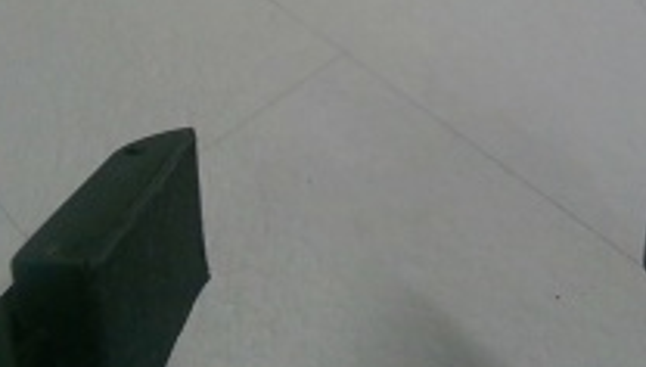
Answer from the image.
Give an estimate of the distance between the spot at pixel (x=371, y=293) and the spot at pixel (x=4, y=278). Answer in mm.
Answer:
78 mm
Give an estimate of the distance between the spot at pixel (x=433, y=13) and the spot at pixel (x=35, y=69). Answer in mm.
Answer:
113 mm
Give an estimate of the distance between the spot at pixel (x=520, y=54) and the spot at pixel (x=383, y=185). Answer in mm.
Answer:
62 mm
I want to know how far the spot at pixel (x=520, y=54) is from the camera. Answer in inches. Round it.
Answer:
7 in
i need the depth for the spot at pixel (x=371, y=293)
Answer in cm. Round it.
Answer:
15 cm
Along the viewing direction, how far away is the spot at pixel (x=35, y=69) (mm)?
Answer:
184 mm
